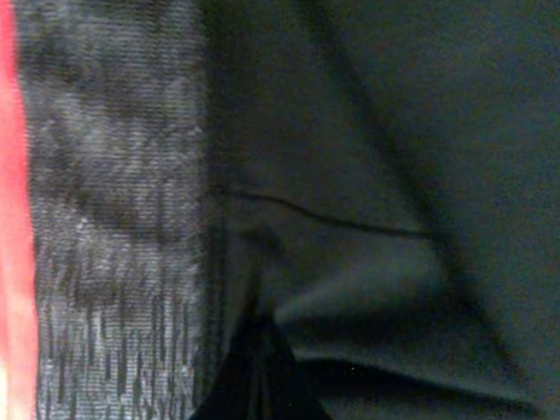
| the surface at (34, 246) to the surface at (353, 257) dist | 8cm |
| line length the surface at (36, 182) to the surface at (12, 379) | 5cm |
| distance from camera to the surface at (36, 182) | 9cm |
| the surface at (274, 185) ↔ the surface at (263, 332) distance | 3cm |
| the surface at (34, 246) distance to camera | 9cm |
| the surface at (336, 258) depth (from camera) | 10cm |
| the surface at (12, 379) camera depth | 10cm |
